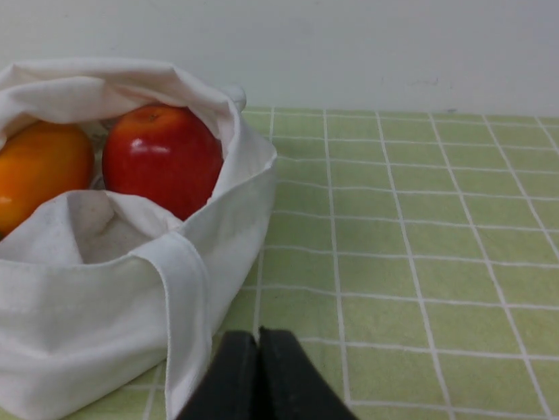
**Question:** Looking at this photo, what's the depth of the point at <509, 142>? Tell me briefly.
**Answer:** Approximately 20.6 in.

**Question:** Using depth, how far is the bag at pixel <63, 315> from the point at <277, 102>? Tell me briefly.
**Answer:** Roughly 13.3 in.

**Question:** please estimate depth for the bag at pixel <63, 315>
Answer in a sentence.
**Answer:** The camera is 10.2 in from the bag at pixel <63, 315>.

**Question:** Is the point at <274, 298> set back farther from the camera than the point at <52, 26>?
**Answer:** No.

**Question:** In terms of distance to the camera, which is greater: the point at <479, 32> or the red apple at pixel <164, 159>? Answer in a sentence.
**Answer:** The farther one is the point at <479, 32>.

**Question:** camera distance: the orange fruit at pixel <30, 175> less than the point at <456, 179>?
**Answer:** Yes.

